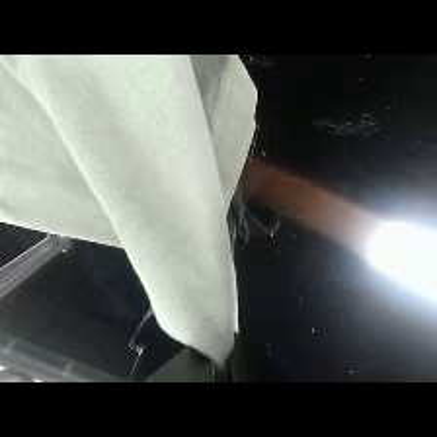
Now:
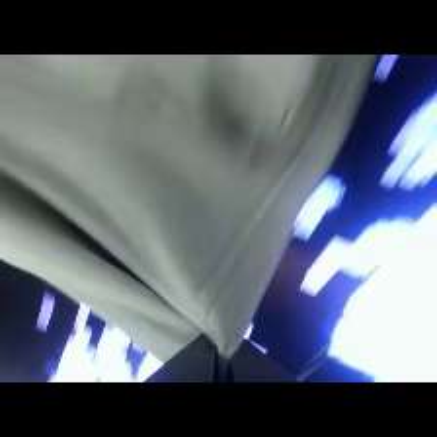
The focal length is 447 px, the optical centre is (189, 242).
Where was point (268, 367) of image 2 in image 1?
on the gripper
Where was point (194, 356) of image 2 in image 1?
on the gripper
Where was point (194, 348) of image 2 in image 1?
on the gripper
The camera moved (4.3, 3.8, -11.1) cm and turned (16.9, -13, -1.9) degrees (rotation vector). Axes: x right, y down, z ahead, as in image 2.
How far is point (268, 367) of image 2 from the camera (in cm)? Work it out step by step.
In image 1: it moves with the camera, so can't triangulate
Depth ≈ 12.9 cm
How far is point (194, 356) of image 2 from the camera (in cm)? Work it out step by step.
In image 1: it moves with the camera, so can't triangulate
Depth ≈ 13.2 cm
